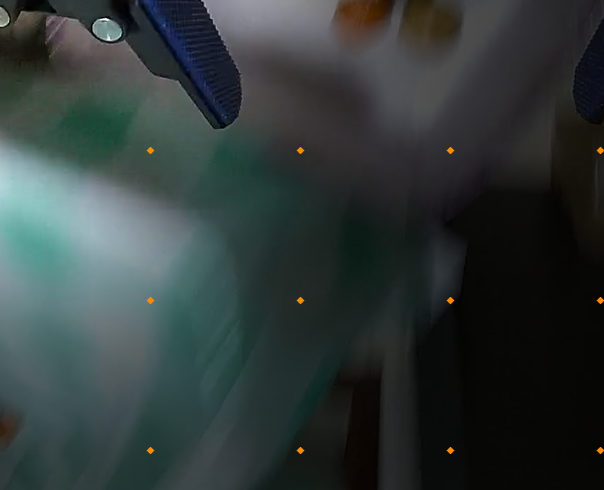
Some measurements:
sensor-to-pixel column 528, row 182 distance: 86.0cm.
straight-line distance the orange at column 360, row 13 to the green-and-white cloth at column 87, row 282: 26.9cm.
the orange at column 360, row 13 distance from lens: 30.3cm.
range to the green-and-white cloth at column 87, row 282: 23.8cm.
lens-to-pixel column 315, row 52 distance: 34.4cm.
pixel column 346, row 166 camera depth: 33.0cm.
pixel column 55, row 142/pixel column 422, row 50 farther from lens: Pixel column 422, row 50.
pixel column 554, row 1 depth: 23.2cm.
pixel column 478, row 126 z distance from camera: 29.1cm.
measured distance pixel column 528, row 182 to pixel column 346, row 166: 70.4cm.
